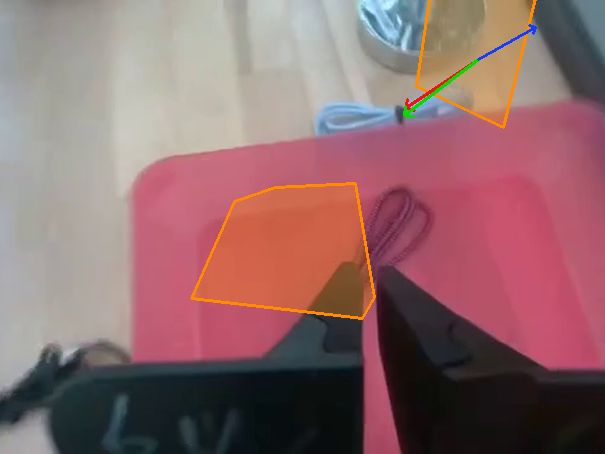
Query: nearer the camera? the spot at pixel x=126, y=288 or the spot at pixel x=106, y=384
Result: Comparing how far the spot at pixel x=126, y=288 and the spot at pixel x=106, y=384 are from the camera, the nearer is the spot at pixel x=106, y=384.
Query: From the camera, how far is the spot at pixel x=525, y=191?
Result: The range from the camera to the spot at pixel x=525, y=191 is 26.3cm.
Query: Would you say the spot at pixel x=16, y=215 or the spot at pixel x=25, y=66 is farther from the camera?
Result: Of the two, the spot at pixel x=16, y=215 and the spot at pixel x=25, y=66, the farther is the spot at pixel x=25, y=66.
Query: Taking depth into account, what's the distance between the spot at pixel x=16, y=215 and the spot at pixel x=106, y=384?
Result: The vector from the spot at pixel x=16, y=215 to the spot at pixel x=106, y=384 has a length of 31.0cm.
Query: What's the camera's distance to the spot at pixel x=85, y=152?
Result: The camera is separated from the spot at pixel x=85, y=152 by 30.5cm.
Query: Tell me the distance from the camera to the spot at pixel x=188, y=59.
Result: The z-distance from the camera to the spot at pixel x=188, y=59 is 32.7cm.
